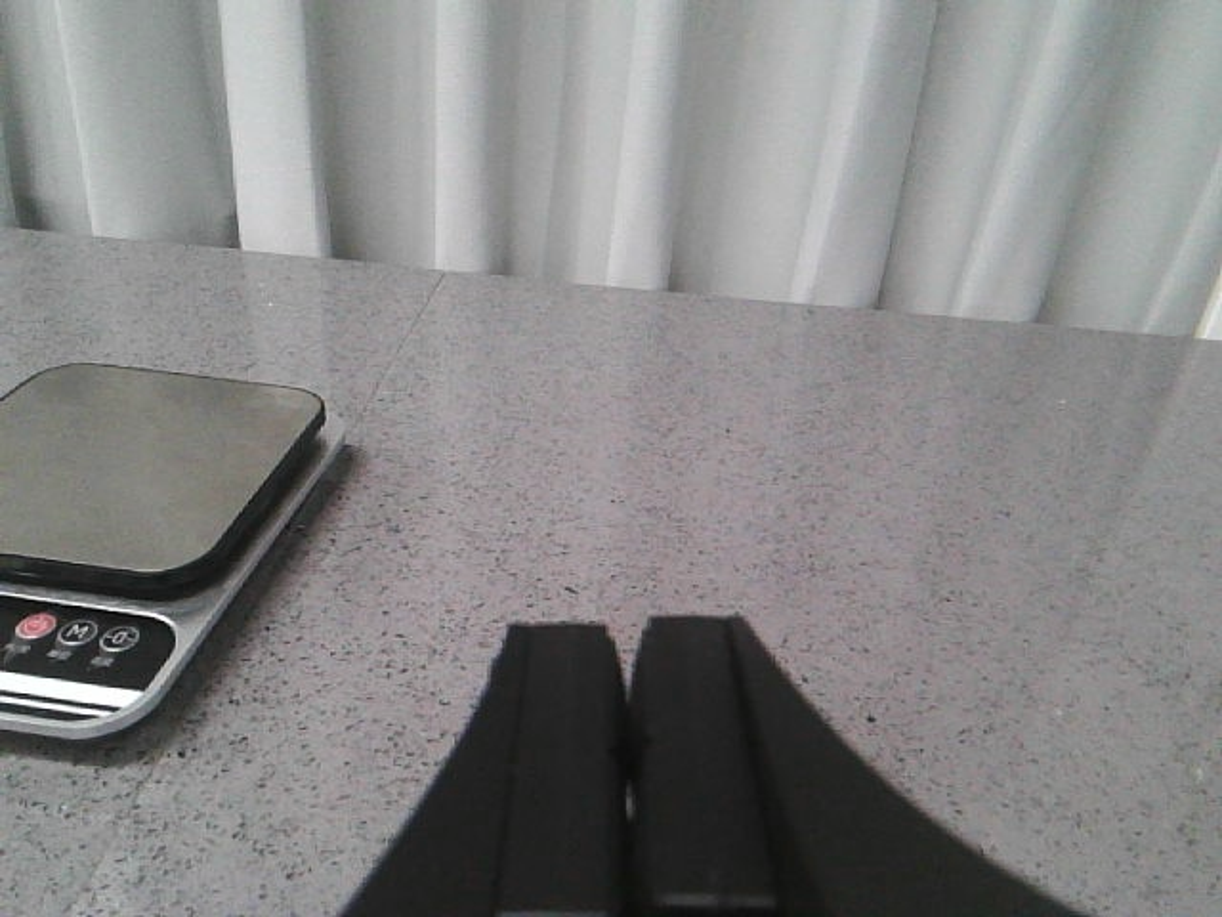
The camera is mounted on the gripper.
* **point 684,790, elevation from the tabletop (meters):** 0.181
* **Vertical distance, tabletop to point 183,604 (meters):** 0.022
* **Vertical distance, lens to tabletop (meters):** 0.247
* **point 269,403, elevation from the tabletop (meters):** 0.037
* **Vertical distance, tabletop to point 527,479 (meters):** 0.000
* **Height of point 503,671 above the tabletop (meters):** 0.177
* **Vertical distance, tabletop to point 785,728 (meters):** 0.184
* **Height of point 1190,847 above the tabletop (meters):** 0.000
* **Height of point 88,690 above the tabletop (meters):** 0.021
